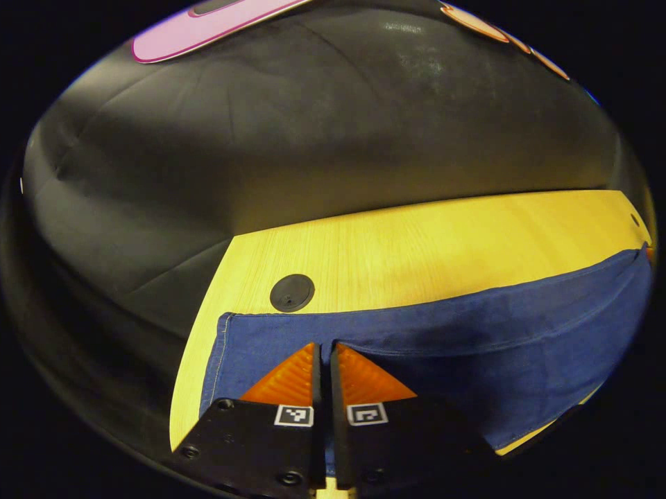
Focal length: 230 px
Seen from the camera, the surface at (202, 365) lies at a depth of 22.7 cm.
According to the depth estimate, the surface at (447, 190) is 29.4 cm from the camera.
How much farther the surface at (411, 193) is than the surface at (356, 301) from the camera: 5.3 cm.
